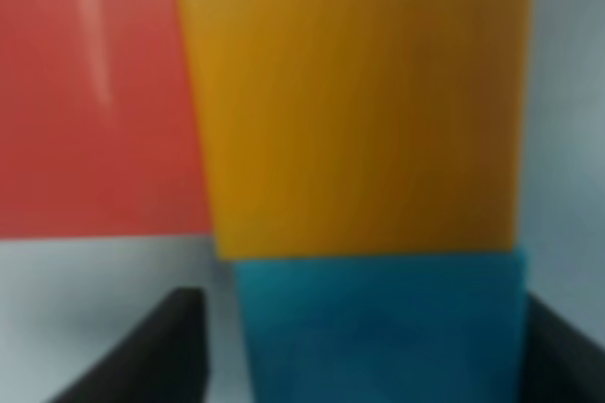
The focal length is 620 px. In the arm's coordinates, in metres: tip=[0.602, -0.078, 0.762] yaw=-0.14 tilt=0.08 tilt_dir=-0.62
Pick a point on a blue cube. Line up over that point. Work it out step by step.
Blue cube: pixel (380, 324)
Going straight down, the gripper lands at: (334, 318)
Offset right in the image ~ 0.004 m
Offset up in the image ~ 0.013 m
Image right, in the arm's axes = (cos(yaw), sin(yaw)) = (cos(-0.14), sin(-0.14)) = (0.990, -0.140)
Image up, in the arm's axes = (-sin(yaw), cos(yaw)) = (0.140, 0.990)
Move = offset right * image right + offset up * image up = 0.004 * (0.990, -0.140) + 0.013 * (0.140, 0.990) = (0.006, 0.012) m
New position = tip + move = (0.602, -0.078) + (0.006, 0.012) = (0.608, -0.066) m
Distance to move = sqrt(0.006**2 + 0.012**2) = 0.013 m
Already lined up (within 0.02 m)? 0.013 < 0.02, so yes
